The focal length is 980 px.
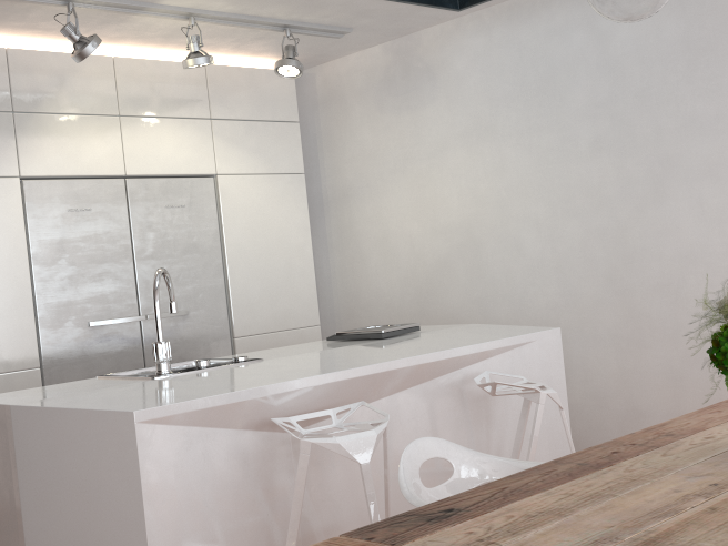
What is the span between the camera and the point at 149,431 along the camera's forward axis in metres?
2.94

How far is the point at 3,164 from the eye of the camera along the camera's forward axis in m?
4.66

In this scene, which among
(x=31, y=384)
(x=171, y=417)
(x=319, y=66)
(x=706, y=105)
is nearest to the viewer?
(x=171, y=417)

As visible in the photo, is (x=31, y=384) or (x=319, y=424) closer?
(x=319, y=424)

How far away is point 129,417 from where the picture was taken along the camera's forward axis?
291 cm

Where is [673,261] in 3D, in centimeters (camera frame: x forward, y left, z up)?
(447, -141, 5)

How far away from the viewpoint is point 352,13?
498 cm

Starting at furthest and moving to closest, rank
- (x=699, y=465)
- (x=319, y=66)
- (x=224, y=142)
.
1. (x=319, y=66)
2. (x=224, y=142)
3. (x=699, y=465)

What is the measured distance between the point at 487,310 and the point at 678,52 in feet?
5.45

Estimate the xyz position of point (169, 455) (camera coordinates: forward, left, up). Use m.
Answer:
(2.99, 0.59, -0.56)

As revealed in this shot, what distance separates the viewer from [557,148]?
4880mm

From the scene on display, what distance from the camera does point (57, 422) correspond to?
3.05 m

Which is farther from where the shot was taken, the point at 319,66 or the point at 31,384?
the point at 319,66

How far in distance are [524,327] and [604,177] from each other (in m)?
0.87

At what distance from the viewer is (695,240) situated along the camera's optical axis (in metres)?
4.38

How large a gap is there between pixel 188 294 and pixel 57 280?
747 mm

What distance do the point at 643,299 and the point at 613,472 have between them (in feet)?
8.66

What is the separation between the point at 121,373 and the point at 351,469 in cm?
103

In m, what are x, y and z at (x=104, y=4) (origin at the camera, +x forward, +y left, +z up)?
(4.33, 1.13, 1.17)

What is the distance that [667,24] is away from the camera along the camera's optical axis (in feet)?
14.4

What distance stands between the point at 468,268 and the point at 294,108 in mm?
1473

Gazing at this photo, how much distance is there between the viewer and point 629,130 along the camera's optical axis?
4579 millimetres

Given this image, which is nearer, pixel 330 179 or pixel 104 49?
pixel 104 49
